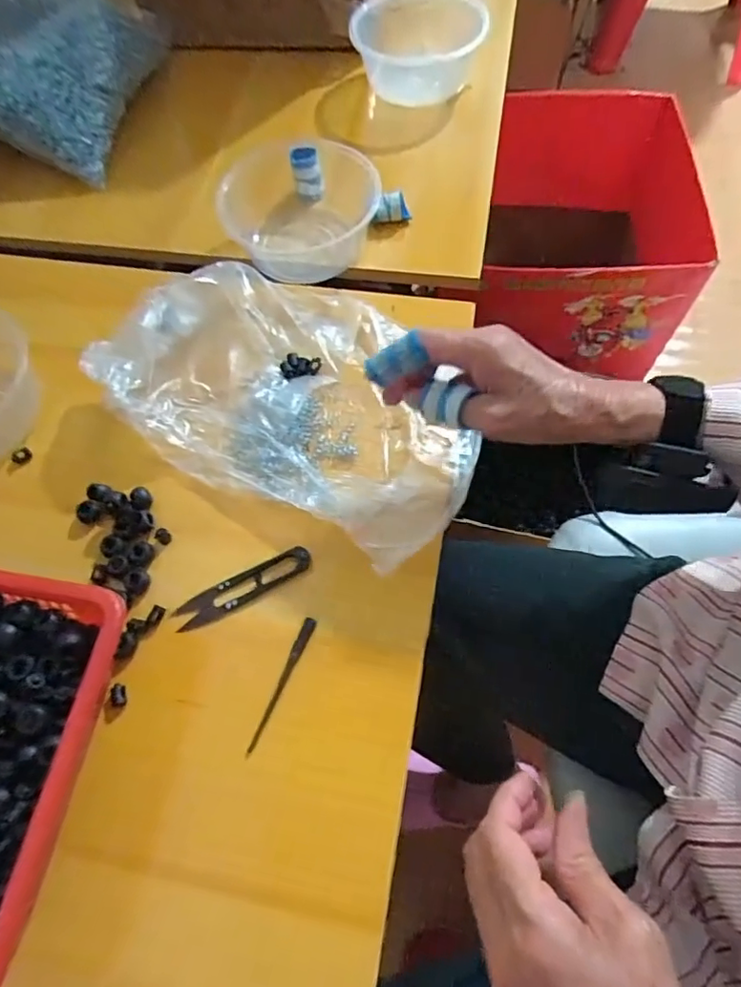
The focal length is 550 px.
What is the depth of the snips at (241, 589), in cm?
39.4
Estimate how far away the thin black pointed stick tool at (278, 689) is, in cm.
36.6
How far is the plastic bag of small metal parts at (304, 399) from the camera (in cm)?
43.4
